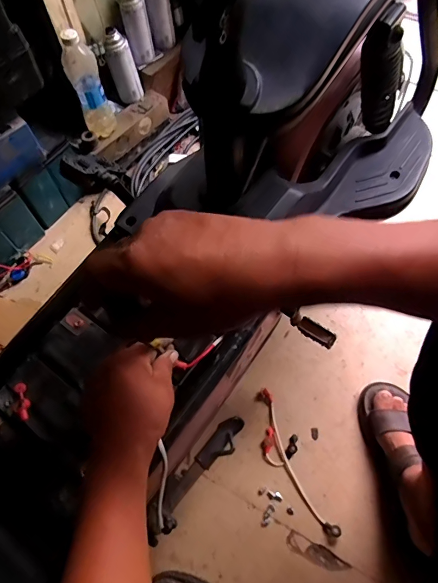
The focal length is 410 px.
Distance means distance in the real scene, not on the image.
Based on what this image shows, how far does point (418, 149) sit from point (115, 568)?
63.4cm

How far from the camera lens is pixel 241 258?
24.0 cm

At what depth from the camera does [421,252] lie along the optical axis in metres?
0.244

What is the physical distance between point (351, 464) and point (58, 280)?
73.2 cm

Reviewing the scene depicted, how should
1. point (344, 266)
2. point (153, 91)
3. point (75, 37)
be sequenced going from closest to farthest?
point (344, 266) → point (75, 37) → point (153, 91)

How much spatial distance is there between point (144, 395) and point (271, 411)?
0.460 metres

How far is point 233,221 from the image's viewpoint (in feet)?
0.863

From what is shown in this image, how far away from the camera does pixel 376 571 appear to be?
67.3 centimetres

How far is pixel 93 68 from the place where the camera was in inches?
33.36

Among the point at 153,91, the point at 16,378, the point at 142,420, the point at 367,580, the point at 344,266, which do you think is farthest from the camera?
the point at 153,91

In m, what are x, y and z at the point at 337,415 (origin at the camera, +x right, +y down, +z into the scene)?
(0.229, 0.239, 0.791)

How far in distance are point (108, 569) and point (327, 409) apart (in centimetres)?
59.0

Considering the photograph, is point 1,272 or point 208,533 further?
point 1,272

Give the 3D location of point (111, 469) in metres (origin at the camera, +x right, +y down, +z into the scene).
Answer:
(-0.086, 0.142, 0.328)

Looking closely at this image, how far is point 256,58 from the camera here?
394mm

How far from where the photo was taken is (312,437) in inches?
30.32

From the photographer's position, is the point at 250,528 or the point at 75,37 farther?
the point at 75,37

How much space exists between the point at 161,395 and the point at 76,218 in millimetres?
746

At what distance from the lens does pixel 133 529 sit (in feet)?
1.011

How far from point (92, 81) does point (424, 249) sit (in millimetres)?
847

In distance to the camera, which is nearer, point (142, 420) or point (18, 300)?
point (142, 420)

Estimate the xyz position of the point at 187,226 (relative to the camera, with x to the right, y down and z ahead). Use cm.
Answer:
(-2.0, -4.1, 25.9)

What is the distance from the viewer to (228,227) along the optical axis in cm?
25.6
